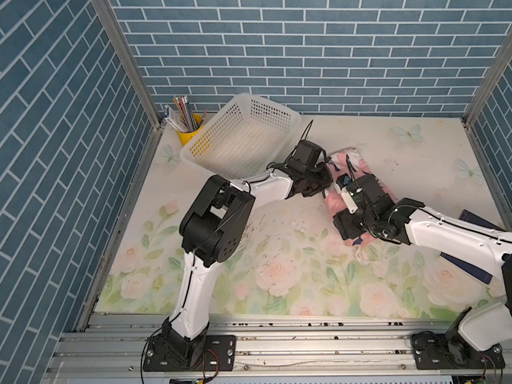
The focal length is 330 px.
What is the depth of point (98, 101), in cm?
92.2
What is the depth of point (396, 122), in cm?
124.1
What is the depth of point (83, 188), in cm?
84.8
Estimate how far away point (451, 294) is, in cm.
84.6
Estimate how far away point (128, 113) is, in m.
1.081
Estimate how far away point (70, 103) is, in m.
0.806
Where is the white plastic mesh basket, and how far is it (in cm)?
(249, 138), 116.8 cm
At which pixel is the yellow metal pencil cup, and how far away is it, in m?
(184, 139), 1.059 m
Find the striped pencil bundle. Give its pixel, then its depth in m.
(190, 122), 1.070 m
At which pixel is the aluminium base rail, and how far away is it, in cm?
(367, 348), 76.6 cm
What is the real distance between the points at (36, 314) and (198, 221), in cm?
46.1
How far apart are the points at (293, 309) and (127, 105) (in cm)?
81.3
